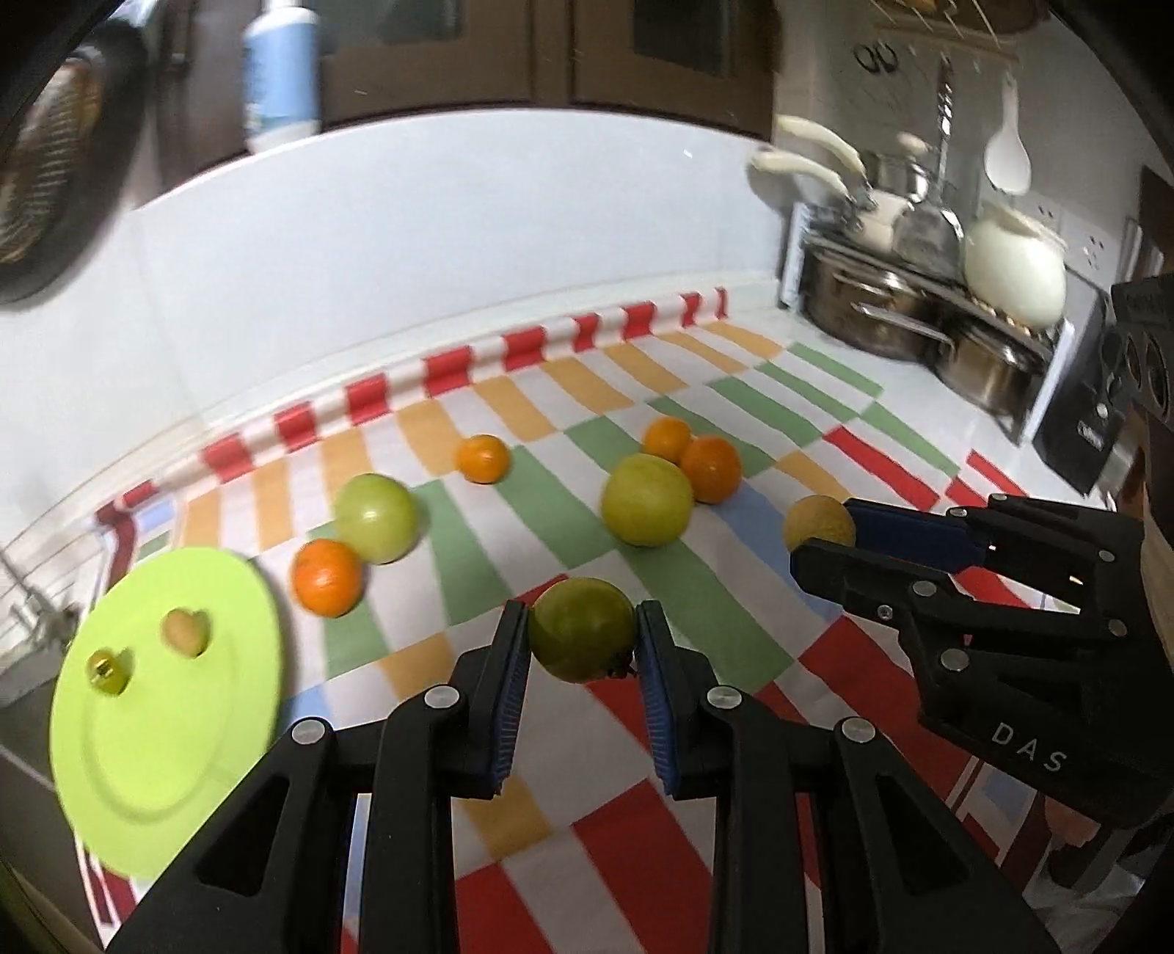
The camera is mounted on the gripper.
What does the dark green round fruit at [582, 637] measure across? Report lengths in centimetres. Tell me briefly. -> It measures about 2.8cm.
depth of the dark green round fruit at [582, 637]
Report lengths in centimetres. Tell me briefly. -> The camera is 10.7cm from the dark green round fruit at [582, 637].
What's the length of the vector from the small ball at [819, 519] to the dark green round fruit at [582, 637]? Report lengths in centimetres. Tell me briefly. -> Best guess: 8.8cm.
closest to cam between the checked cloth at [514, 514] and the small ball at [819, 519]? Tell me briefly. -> Looks like the small ball.
